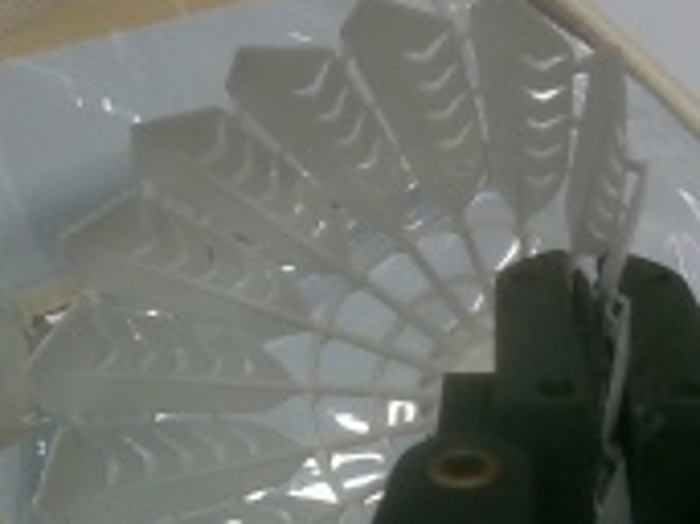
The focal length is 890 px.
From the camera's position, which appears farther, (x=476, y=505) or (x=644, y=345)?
(x=644, y=345)

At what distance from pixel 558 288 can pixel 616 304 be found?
0.01 metres

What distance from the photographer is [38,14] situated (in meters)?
0.24

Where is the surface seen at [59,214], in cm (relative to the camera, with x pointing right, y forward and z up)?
(-10.1, 33.8, 1.7)

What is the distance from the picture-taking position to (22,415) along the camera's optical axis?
26.4cm

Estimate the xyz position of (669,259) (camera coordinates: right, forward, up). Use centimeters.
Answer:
(12.2, 32.4, 0.1)

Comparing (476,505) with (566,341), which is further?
(566,341)

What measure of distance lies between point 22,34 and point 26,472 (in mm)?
170

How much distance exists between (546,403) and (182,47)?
30.8 centimetres

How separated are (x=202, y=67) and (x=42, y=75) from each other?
2.30 inches

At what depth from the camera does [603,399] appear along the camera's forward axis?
8.6 centimetres

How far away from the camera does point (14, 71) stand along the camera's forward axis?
35.9 centimetres

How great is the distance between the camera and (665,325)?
91 mm

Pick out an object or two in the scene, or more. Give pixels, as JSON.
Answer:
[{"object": "white shuttlecock", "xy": [325, 255]}]

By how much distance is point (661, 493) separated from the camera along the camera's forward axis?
7.4 centimetres

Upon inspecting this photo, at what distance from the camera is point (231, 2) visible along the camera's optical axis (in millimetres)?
370

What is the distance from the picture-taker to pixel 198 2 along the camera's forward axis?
1.220 ft
